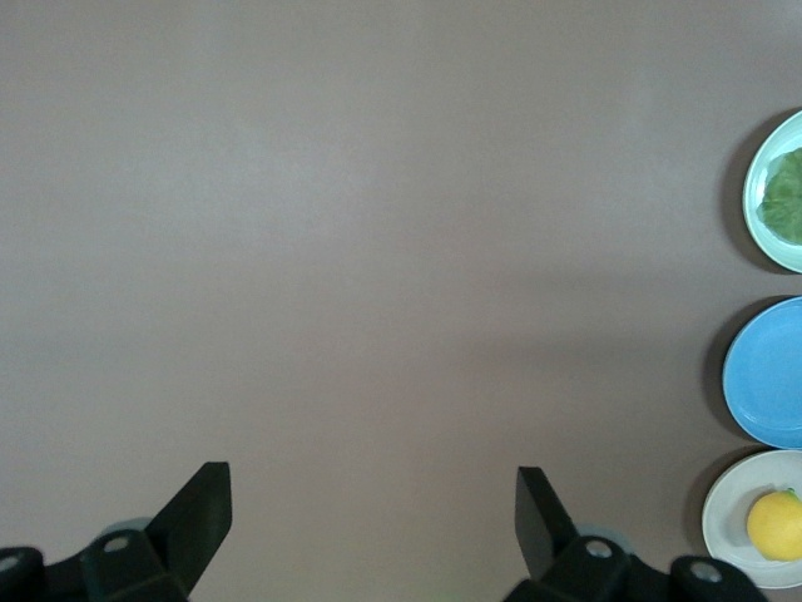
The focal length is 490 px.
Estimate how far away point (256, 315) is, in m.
0.627
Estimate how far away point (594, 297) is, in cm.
61.1
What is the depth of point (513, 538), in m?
0.666
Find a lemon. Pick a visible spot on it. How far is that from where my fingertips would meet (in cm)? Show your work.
Where the fingertips would meet: at (374, 490), depth ~ 16.4 cm
Lemon: at (777, 523), depth ~ 60.6 cm
Ahead = object depth - fingertip depth = 60.6 - 16.4 = 44.2 cm
Right of the fingertips ~ 47.9 cm
Down from the fingertips ~ 21.1 cm
Straight-line distance = sqrt(ahead**2 + right**2 + down**2) = sqrt(44.2**2 + 47.9**2 + 21.1**2) = 68.5 cm
